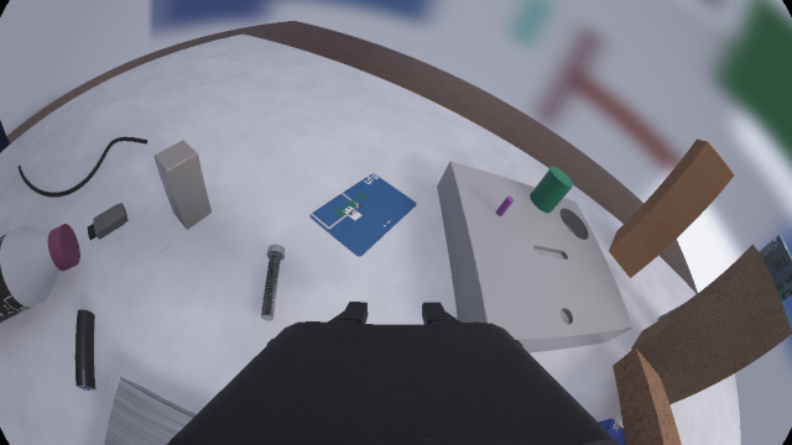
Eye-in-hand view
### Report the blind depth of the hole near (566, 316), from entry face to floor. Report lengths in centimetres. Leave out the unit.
0.5

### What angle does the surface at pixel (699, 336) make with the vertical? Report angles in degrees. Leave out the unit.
0

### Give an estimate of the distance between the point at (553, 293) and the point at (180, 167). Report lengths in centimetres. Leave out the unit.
27.7

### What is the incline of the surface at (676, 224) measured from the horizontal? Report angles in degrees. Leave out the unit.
90

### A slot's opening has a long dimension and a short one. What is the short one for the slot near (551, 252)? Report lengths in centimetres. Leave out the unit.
1.0

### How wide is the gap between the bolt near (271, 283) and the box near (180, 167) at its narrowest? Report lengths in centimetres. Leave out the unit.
6.2

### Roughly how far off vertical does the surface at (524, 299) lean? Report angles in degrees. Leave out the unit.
90

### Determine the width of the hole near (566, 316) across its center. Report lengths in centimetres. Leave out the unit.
1.4

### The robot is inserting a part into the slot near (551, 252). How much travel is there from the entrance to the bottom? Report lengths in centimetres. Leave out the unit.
0.5

